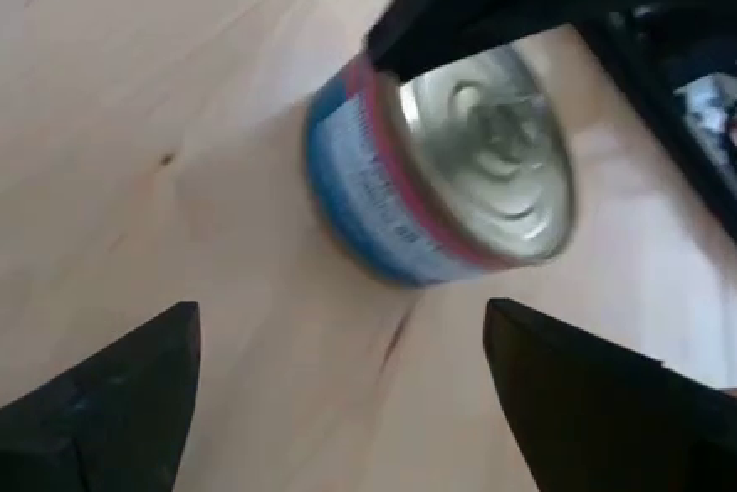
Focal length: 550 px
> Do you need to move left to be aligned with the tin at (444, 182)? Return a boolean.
False
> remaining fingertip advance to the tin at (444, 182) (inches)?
1.5 in forward.
